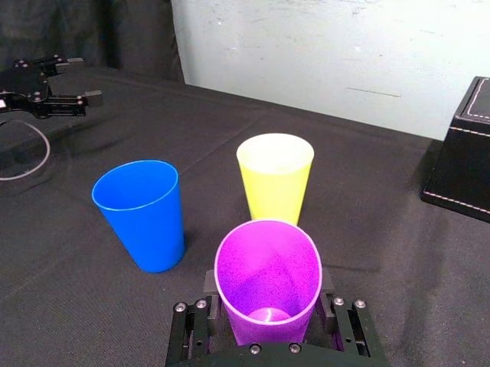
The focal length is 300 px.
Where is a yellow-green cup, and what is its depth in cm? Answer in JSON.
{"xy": [274, 160], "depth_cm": 28.7}
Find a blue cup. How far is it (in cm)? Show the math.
Pixel: (136, 195)
Edge pixels: (133, 162), (142, 269)
Apparent span = √((142 − 133)² + (269 − 162)²) = 107 px
Real span ≈ 9.1 cm
Depth = focal length × real span / apparent span = 300 × 9.1 / 107 = 25.5 cm
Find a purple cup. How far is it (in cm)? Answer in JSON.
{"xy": [268, 264], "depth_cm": 19.0}
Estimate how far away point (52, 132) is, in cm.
49.3
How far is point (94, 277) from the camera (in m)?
0.258
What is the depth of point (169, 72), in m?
0.893
